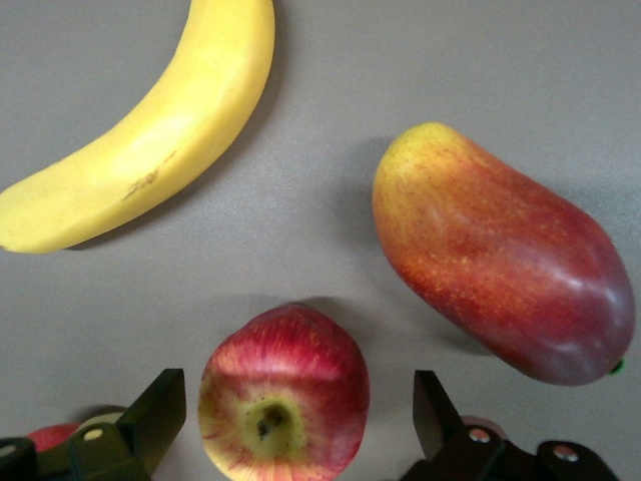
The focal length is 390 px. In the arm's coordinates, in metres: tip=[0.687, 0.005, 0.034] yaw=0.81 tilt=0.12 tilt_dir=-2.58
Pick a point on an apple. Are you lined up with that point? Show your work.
Apple: pixel (284, 395)
Spot straight below the gripper: (299, 391)
Error right in the picture ≈ -0.001 m
Error up in the picture ≈ 0.010 m
Picture right, in the arm's axes = (cos(yaw), sin(yaw)) = (cos(0.81), sin(0.81)) = (0.689, 0.724)
Picture up, in the arm's axes = (-sin(yaw), cos(yaw)) = (-0.724, 0.689)
Move = error right × picture right + error up × picture up = -0.001 × (0.689, 0.724) + 0.010 × (-0.724, 0.689) = (-0.008, 0.006) m
Goal = tip + move = (0.687, 0.005) + (-0.008, 0.006) = (0.679, 0.011) m
Distance to move = √((-0.008)² + 0.006²) = 0.010 m
Lined up (within 0.02 m)? 0.010 < 0.02, so yes
